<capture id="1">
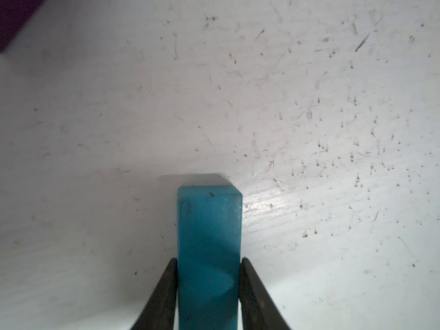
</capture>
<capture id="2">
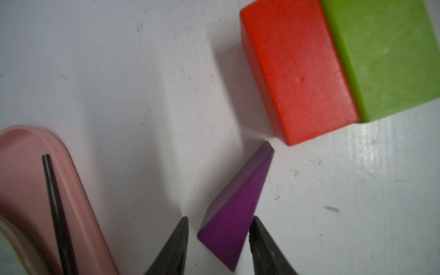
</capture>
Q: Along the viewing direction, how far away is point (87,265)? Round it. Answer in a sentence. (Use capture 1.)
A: It's 3 inches away.
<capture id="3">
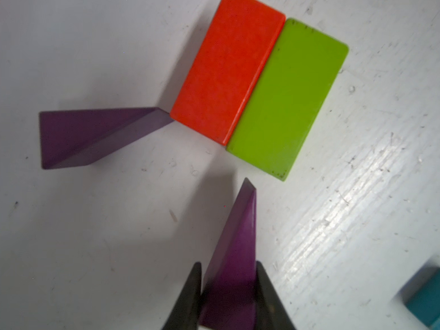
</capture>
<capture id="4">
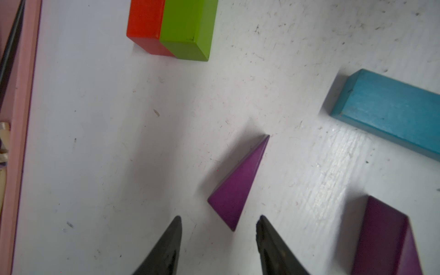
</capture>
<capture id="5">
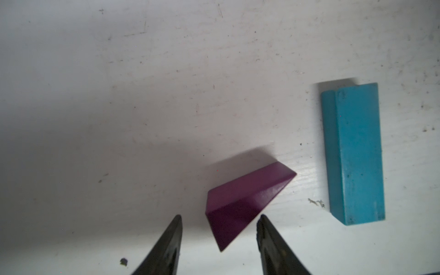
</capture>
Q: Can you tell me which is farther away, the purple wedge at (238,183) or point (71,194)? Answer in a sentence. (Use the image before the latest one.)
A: I'd go with point (71,194).
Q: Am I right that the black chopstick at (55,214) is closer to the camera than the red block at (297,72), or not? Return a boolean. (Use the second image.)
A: False
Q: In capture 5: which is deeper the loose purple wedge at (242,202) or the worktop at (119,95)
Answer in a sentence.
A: I'd go with the worktop.
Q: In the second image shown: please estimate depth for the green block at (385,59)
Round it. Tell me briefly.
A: Maybe 2 inches.
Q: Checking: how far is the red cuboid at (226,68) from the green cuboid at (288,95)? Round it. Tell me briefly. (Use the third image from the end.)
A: 1 inch or so.
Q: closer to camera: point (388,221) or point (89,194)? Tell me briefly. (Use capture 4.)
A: Point (388,221), by the look of it.
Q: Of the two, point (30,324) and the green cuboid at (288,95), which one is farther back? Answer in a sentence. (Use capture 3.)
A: It's point (30,324).
